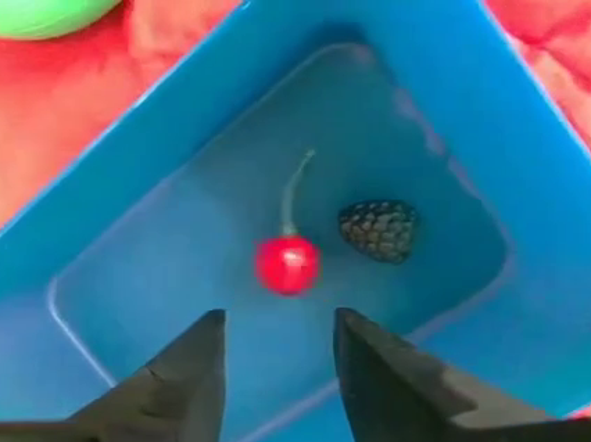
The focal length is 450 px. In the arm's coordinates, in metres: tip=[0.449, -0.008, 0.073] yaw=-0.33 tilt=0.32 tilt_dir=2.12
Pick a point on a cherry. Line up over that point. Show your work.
Cherry: at (286, 261)
Spot straight below the gripper: (312, 276)
Gap right in the picture ~ -0.009 m
Gap up in the picture ~ 0.007 m
Picture right, in the arm's axes = (cos(yaw), sin(yaw)) = (cos(-0.33), sin(-0.33)) = (0.946, -0.324)
Picture up, in the arm's axes = (-sin(yaw), cos(yaw)) = (0.324, 0.946)
Move = gap right * picture right + gap up * picture up = -0.009 * (0.946, -0.324) + 0.007 * (0.324, 0.946) = (-0.006, 0.010) m
Goal = tip + move = (0.449, -0.008) + (-0.006, 0.010) = (0.443, 0.002) m
Distance to move = sqrt((-0.006)**2 + 0.010**2) = 0.012 m
Lined up already (within 0.02 m)? 0.012 < 0.02, so yes
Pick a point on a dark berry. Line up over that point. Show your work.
Dark berry: at (376, 229)
Spot straight below the gripper: (312, 276)
Gap right in the picture ~ 0.023 m
Gap up in the picture ~ 0.017 m
Picture right, in the arm's axes = (cos(yaw), sin(yaw)) = (cos(-0.33), sin(-0.33)) = (0.946, -0.324)
Picture up, in the arm's axes = (-sin(yaw), cos(yaw)) = (0.324, 0.946)
Move = gap right * picture right + gap up * picture up = 0.023 * (0.946, -0.324) + 0.017 * (0.324, 0.946) = (0.027, 0.009) m
Goal = tip + move = (0.449, -0.008) + (0.027, 0.009) = (0.476, 0.001) m
Distance to move = sqrt(0.027**2 + 0.009**2) = 0.028 m
Lined up already (within 0.02 m)? 0.028 >= 0.02, so no
